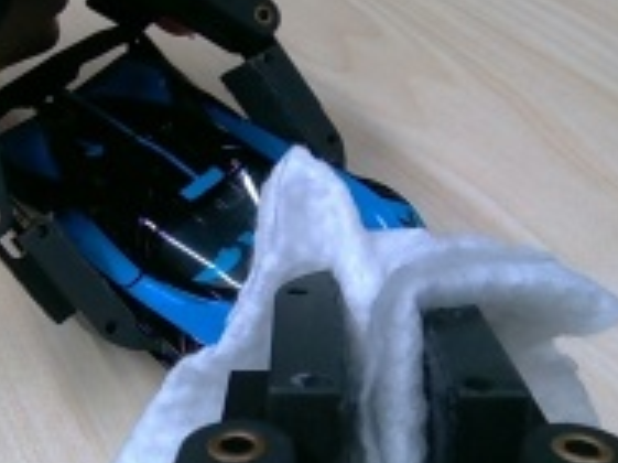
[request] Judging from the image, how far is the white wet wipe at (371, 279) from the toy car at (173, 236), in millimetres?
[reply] I get 88 mm.
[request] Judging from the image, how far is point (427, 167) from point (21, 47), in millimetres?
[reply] I get 119 mm.
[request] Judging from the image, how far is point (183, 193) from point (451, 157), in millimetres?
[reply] I get 85 mm.
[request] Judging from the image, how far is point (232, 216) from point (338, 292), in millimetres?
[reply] I get 84 mm.
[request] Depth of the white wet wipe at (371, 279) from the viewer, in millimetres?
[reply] The camera is 97 mm from the white wet wipe at (371, 279).
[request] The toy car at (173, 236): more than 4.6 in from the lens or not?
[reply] yes
